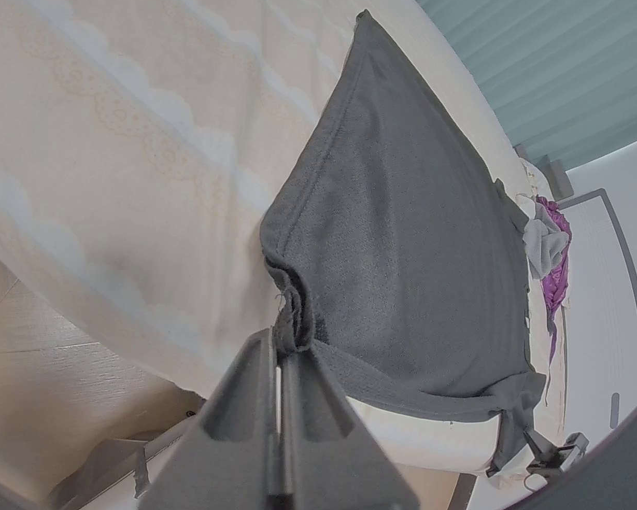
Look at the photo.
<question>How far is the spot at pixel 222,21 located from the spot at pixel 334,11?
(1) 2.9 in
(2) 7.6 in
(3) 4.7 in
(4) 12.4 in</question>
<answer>2</answer>
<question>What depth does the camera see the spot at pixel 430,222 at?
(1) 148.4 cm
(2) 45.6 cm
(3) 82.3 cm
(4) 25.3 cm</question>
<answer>4</answer>
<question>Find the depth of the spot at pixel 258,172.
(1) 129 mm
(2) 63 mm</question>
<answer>1</answer>
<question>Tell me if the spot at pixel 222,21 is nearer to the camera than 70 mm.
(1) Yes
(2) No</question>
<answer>2</answer>
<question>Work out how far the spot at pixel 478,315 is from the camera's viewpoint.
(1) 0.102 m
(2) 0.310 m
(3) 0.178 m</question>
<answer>2</answer>
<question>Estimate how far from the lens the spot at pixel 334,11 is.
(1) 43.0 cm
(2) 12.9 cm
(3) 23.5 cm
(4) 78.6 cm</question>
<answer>3</answer>
